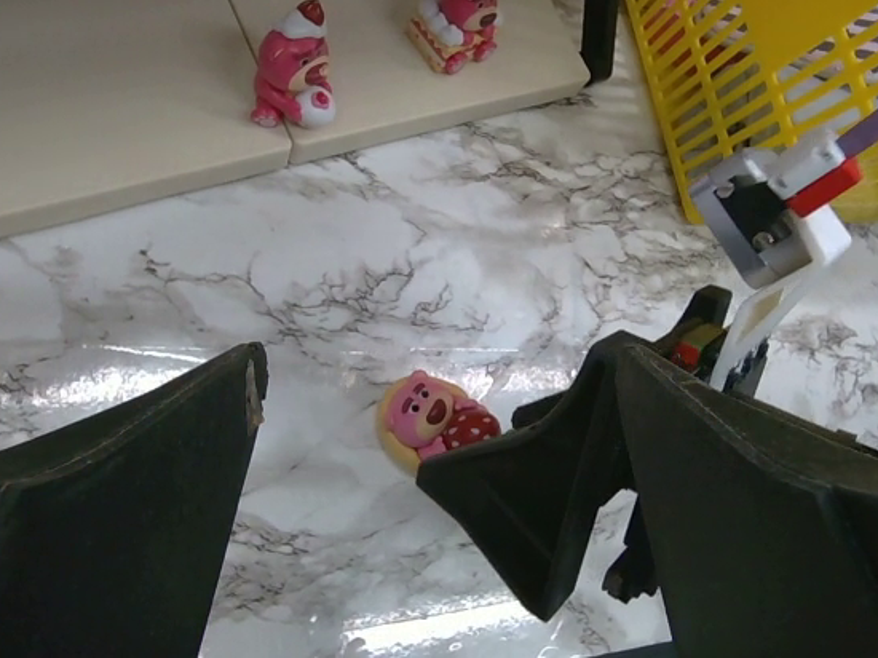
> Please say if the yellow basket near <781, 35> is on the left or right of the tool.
right
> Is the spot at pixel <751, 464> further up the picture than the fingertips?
no
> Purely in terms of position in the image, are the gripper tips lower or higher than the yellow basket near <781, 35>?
lower
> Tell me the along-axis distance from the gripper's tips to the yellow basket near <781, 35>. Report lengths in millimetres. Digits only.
286
